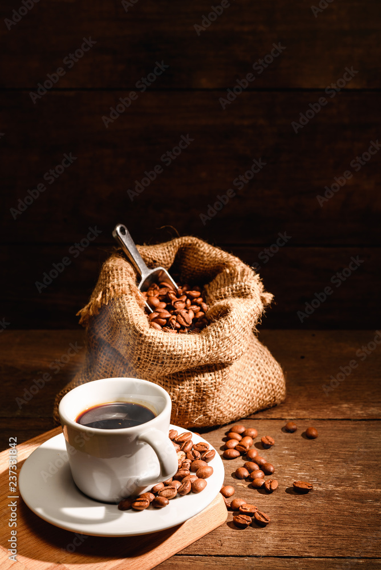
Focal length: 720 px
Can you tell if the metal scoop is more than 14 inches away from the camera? Yes.
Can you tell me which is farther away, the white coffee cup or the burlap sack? The burlap sack is more distant.
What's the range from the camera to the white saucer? Maybe 18.6 inches.
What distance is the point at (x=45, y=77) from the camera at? 32.7 inches.
